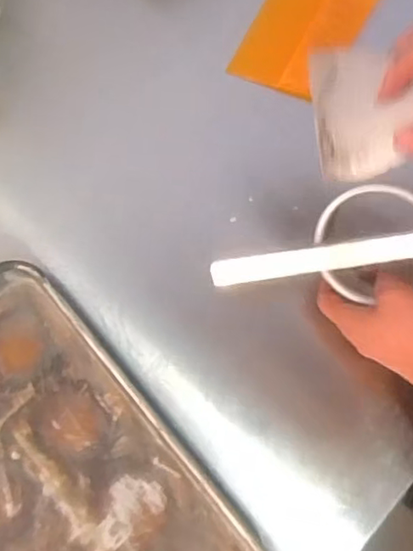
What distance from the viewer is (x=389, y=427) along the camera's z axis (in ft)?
1.967

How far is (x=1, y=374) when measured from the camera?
0.584 metres

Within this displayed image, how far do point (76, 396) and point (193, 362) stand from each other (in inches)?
5.48

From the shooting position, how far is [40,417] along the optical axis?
58.3 centimetres

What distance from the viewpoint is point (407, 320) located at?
1.535ft

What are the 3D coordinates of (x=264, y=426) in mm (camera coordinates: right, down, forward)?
(60, 151, 653)

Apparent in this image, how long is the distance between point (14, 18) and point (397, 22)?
1.734 feet

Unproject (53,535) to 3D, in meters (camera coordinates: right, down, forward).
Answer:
(-0.140, 0.227, 0.576)

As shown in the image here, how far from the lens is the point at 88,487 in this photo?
58.1 cm

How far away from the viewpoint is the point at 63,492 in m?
0.580

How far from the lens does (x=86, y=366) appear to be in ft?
1.932

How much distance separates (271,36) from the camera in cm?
61.5

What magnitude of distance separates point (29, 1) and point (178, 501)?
1.801ft

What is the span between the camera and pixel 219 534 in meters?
0.580

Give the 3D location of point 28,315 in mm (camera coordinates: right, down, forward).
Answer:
(-177, 34, 592)
